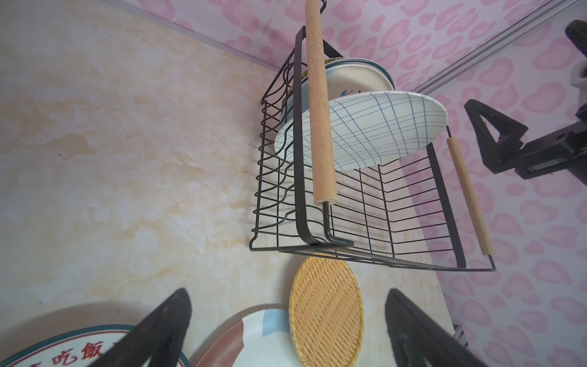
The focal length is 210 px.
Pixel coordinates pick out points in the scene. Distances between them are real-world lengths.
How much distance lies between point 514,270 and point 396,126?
2.108 ft

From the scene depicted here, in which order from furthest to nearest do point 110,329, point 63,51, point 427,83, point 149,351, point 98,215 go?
point 427,83 → point 63,51 → point 98,215 → point 110,329 → point 149,351

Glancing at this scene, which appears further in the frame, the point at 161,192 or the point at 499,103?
the point at 499,103

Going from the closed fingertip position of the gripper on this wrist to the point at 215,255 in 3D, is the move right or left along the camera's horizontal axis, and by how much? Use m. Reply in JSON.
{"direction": "left", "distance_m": 0.097}

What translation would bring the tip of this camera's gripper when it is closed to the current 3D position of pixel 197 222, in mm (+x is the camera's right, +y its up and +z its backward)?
(-122, 1, -191)

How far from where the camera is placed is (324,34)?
46.7 cm

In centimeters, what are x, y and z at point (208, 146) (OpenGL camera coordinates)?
(-12.3, 5.6, -32.8)

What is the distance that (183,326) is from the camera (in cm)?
8.9

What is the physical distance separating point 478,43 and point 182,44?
2.572 ft

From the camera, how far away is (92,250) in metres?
0.217

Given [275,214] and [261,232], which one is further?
[275,214]

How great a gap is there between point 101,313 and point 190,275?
0.086 meters

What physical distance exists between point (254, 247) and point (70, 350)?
206mm

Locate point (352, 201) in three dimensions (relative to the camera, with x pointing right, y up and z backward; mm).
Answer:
(166, -42, -507)

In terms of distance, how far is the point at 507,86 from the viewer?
1.904ft

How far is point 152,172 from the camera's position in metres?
0.271

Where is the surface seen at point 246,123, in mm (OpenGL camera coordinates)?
(-73, 105, -389)

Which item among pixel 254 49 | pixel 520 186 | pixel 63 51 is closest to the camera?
pixel 63 51

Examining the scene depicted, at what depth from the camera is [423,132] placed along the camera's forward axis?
0.942ft

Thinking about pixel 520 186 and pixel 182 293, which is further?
pixel 520 186

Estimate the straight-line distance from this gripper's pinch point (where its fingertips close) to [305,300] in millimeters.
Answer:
274

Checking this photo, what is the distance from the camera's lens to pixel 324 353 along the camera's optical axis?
1.066 feet

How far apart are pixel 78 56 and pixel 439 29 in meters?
0.733

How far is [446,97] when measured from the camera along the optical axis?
688 millimetres

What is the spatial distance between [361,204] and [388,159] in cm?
17.4

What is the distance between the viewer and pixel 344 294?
1.286 feet

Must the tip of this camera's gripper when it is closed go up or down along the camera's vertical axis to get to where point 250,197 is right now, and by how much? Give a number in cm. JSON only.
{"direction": "up", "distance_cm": 2.8}
